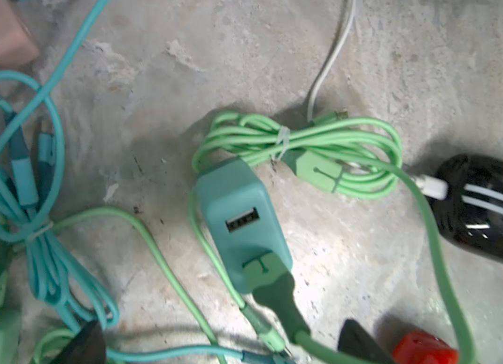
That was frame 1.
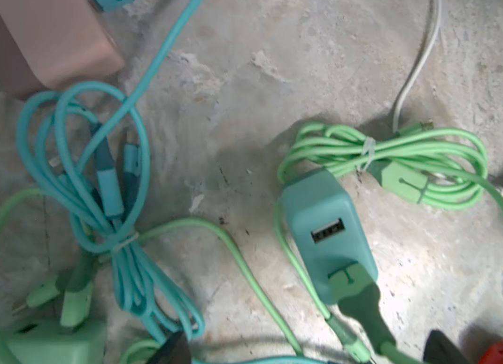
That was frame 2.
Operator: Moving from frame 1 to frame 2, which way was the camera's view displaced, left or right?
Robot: left
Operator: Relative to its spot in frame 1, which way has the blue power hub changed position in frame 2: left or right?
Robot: right
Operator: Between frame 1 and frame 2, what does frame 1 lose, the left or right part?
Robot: left
